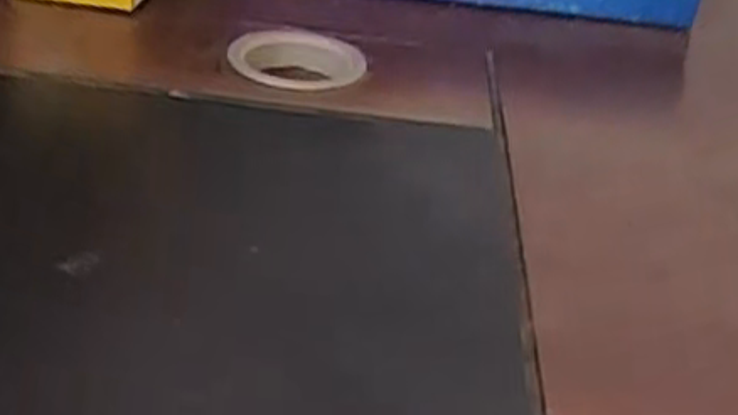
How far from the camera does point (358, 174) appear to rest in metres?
0.382

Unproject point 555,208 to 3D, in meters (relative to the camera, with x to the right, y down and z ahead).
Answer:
(0.062, 0.000, 0.354)

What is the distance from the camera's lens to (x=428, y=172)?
0.386 meters

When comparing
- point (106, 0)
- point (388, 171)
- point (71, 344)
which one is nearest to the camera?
point (388, 171)

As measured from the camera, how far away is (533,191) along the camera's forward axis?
1.182 ft

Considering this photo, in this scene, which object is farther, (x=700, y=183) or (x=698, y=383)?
(x=700, y=183)

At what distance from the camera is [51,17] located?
50.2 centimetres

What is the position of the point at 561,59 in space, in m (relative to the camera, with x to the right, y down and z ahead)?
(0.096, -0.074, 0.529)

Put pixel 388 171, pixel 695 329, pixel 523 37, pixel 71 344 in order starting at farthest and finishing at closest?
pixel 523 37
pixel 71 344
pixel 388 171
pixel 695 329

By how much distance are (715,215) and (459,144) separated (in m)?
0.097

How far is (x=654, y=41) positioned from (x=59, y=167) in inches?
12.03

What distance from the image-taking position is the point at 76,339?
0.425m

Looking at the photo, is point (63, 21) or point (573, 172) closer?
point (573, 172)

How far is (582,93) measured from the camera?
1.708 feet

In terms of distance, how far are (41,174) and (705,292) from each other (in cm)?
24.4

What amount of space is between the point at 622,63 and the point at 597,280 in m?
0.223

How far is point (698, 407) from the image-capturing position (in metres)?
0.284

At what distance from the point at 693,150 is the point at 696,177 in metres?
0.031

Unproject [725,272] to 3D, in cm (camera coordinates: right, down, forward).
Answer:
(11.8, 2.1, 35.2)

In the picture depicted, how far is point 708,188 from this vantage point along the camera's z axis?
401 millimetres

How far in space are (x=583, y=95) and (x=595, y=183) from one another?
0.462 ft

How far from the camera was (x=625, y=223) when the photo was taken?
0.368 meters
